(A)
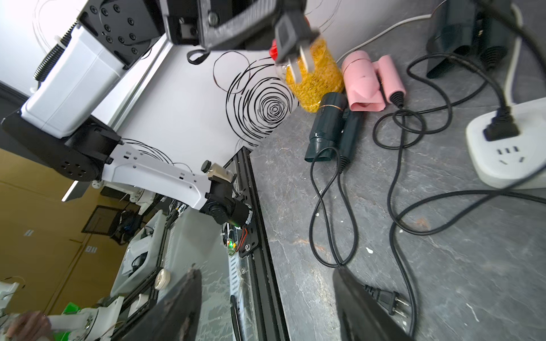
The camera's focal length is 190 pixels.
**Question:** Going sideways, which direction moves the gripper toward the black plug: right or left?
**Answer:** Right

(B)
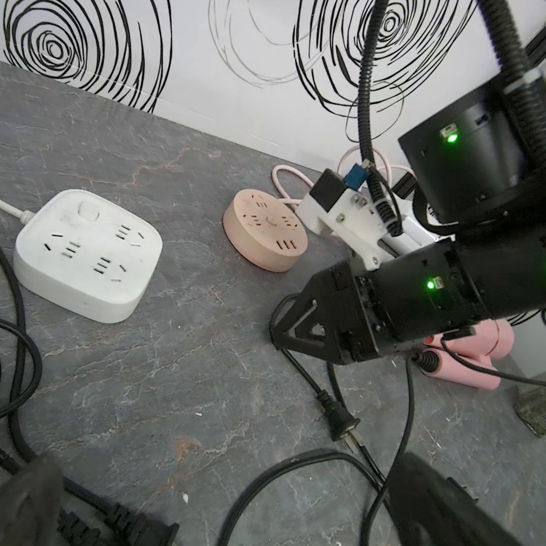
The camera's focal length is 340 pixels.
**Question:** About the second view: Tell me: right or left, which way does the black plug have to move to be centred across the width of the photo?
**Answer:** Right

